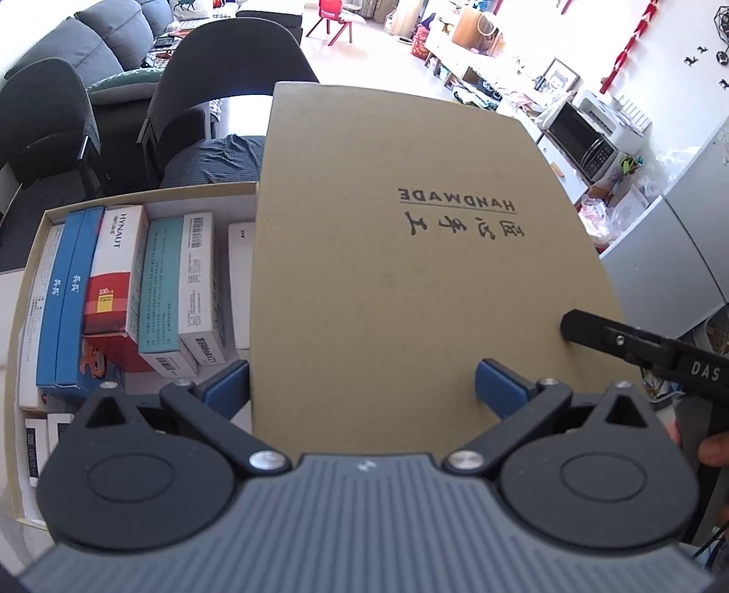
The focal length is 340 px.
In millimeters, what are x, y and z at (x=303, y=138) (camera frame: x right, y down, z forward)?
(-43, -97, 213)

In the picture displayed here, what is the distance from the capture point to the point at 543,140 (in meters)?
1.816

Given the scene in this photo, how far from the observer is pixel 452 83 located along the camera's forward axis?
2.628 metres

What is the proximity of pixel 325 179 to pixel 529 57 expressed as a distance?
2841 mm

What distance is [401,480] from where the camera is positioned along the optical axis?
56 mm

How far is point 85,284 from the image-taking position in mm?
213

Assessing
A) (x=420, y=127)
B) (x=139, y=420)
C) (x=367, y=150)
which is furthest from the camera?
(x=420, y=127)

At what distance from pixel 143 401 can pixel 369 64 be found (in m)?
3.260

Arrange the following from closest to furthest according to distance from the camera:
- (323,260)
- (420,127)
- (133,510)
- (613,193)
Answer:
(133,510), (323,260), (420,127), (613,193)

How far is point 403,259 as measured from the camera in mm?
179

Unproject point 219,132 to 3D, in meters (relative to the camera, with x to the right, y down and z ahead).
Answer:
(-0.582, -0.592, 1.163)

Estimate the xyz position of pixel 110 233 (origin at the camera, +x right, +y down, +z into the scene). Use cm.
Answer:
(-23.6, -4.5, 24.4)

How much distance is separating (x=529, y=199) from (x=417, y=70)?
331.9cm

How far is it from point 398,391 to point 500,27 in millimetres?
3267

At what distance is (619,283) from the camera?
126.9 cm

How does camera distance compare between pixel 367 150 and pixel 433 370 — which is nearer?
pixel 433 370

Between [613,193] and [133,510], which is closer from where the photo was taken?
[133,510]

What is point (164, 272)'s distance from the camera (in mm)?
264

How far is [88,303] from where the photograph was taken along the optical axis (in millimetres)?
208

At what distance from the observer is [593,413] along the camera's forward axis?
6.8cm

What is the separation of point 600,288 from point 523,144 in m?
0.148

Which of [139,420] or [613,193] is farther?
[613,193]

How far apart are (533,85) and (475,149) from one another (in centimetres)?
252.1
